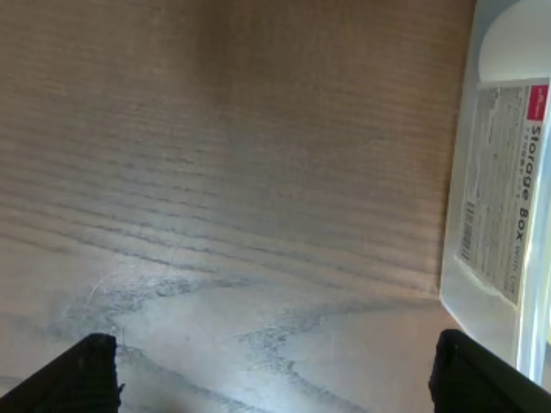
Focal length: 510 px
- what is distance of the spot at pixel (x=101, y=165) to the camera
Tell me briefly.
- 24.1 centimetres or so.
- I'm wondering how far the spot at pixel (x=173, y=44) is from the spot at pixel (x=280, y=79). Tell me briefly.
- Estimated: 5.3 centimetres.
- Check: the spot at pixel (x=19, y=132) nearer than 10 centimetres to camera?
- No.
